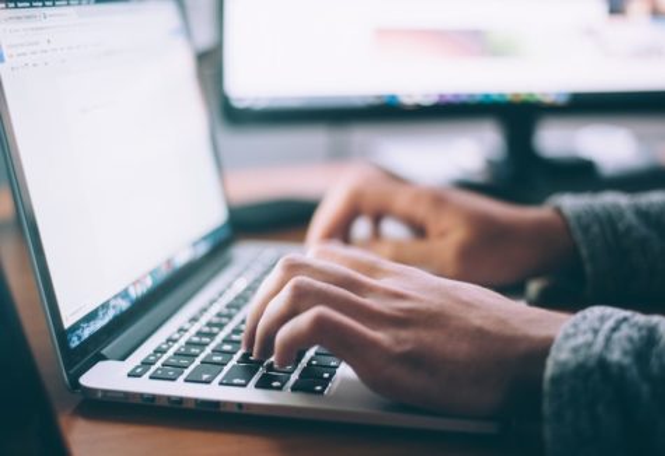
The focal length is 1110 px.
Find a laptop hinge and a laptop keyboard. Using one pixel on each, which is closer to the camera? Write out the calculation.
Laptop hinge: pixel (164, 308), depth ≈ 73.8 cm
Laptop keyboard: pixel (226, 355), depth ≈ 65.8 cm
Depths: 65.8 < 73.8
Closer to the camera: laptop keyboard
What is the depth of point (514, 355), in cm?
60.3
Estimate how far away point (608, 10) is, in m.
1.02
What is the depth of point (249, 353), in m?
0.66
